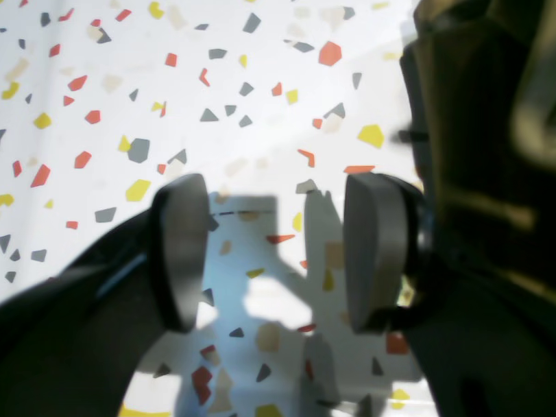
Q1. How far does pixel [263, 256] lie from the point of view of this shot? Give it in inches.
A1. 7.1

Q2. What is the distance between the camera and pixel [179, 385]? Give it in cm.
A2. 17.3

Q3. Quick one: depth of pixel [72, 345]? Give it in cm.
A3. 6.5

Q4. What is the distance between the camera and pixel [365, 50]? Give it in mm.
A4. 195

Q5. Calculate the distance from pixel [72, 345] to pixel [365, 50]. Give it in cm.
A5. 18.7

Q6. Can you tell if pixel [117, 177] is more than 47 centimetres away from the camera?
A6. no

